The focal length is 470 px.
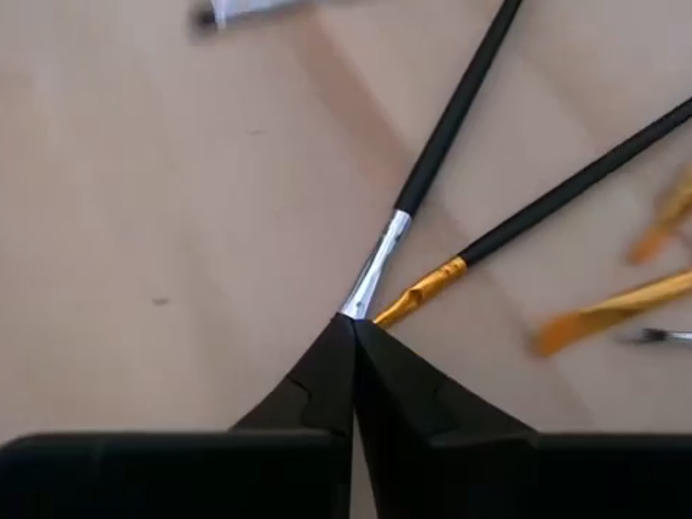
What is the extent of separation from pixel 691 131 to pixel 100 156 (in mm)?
159

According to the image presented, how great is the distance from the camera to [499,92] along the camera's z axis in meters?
0.133

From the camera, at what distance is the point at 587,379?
0.343ft

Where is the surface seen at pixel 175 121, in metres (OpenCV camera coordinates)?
(-0.050, -0.040, 0.132)

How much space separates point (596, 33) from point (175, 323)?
0.143 m

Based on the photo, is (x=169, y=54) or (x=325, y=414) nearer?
(x=325, y=414)

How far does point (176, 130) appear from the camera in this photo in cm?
13.1

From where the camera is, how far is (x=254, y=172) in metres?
0.125

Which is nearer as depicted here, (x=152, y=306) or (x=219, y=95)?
(x=152, y=306)

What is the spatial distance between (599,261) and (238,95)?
0.344 ft

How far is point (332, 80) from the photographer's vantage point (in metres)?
0.136

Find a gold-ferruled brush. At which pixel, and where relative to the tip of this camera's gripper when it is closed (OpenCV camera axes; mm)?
(571, 183), offset (54, -39, 10)

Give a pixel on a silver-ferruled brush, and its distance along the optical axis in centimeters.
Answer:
[459,108], 12.8 centimeters

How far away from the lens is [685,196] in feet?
0.386

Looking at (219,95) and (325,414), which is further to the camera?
(219,95)

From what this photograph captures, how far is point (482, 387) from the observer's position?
10.4cm

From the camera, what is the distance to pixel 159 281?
11.4 cm

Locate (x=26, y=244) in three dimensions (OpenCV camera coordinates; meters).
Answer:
(-0.086, -0.004, 0.118)

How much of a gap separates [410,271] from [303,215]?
31mm
